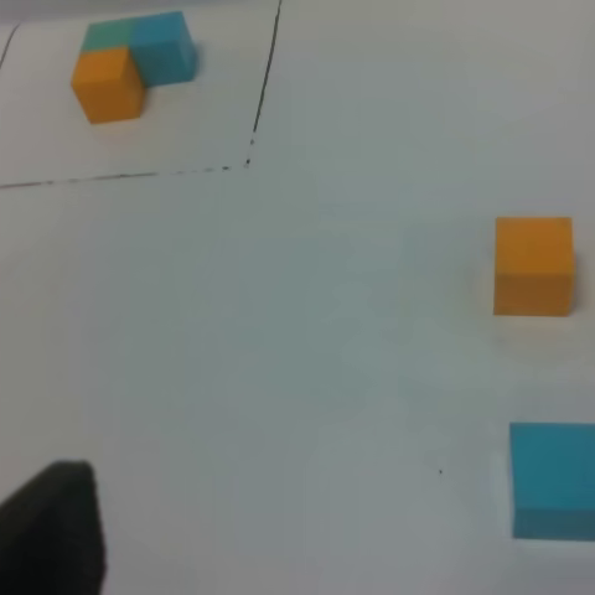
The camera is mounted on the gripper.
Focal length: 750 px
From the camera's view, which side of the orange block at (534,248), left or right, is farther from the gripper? right
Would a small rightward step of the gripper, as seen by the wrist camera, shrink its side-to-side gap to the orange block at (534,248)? yes
